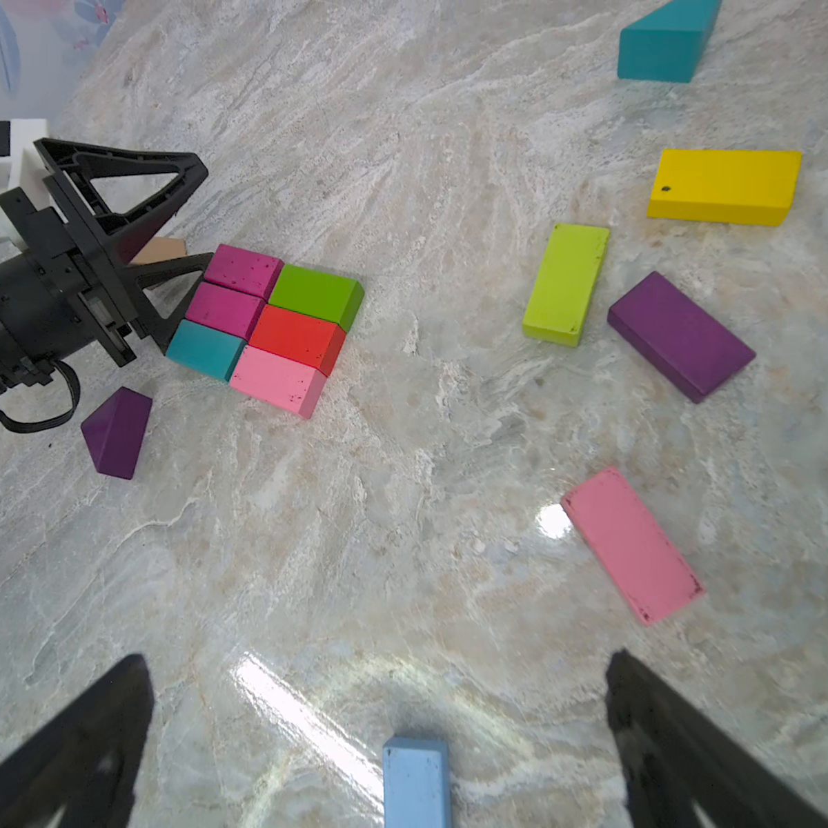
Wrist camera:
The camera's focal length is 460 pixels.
**Question:** For pointing straight at the blue brick at (x=415, y=780), is the needed shift up or down in the camera frame? Format: JSON
**Answer:** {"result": "down"}

**Question:** Robot, how far forward along the tool axis is the pink brick at (x=633, y=544) from your fingertips? I need it in cm. Format: JSON
**Answer:** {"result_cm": 9.9}

**Question:** Does the TCP fall short of the blue brick at (x=415, y=780) after 3.1 centimetres along its heading? Format: JSON
**Answer:** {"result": true}

**Question:** Where is the pink brick at (x=633, y=544) left-right relative to the gripper fingers, and how far? I need it in cm. Format: JSON Use signs: + is right.
**Answer:** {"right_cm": 10.9}

